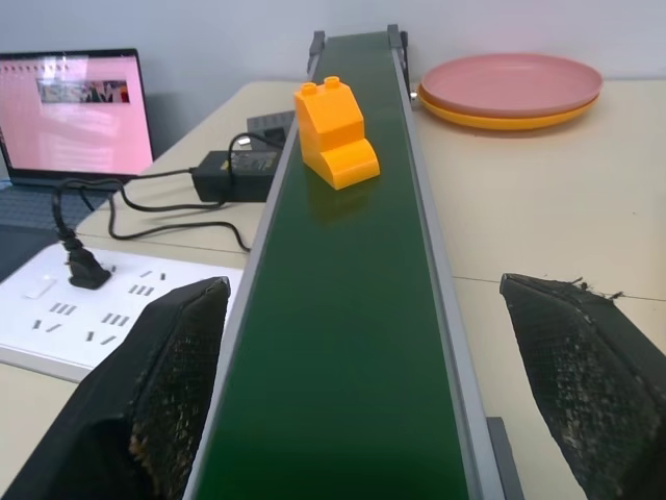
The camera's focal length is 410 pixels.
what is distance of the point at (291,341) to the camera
Around 16.8cm.
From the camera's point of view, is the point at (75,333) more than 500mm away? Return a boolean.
False
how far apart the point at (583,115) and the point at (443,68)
Around 18.4cm.
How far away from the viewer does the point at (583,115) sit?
Around 46.7cm.
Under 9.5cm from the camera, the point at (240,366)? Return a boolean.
False
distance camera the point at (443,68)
Around 54.8cm.
